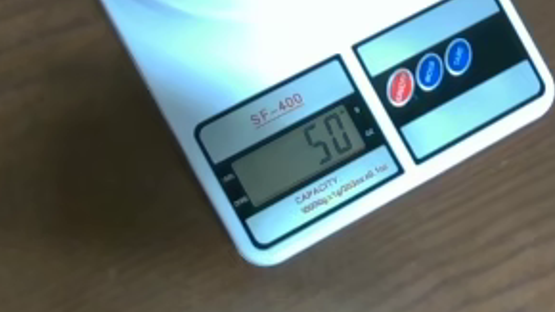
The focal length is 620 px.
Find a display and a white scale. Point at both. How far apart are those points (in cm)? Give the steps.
Display: pixel (320, 144), depth ≈ 24.8 cm
White scale: pixel (333, 50), depth ≈ 25.2 cm
Offset across the image ≈ 3.9 cm
Depth offset = 25.2 − 24.8 = 0.4 cm
Distance = √(offset across the image² + depth offset²) = √(3.9² + 0.4²) = 3.9 cm
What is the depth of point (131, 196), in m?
0.26
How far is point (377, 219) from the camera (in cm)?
26.4
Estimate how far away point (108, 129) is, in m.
0.26
